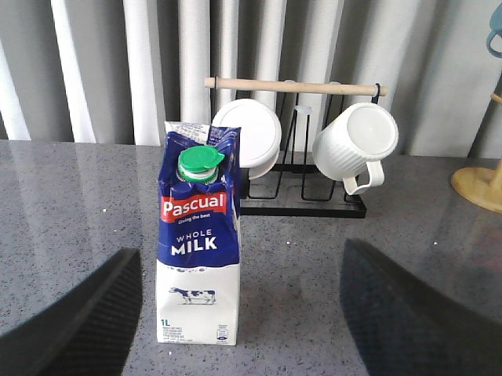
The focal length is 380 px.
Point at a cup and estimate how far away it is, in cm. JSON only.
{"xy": [353, 145], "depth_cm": 45.6}
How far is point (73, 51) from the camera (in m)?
0.589
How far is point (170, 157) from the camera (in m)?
0.293
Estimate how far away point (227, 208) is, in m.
0.296
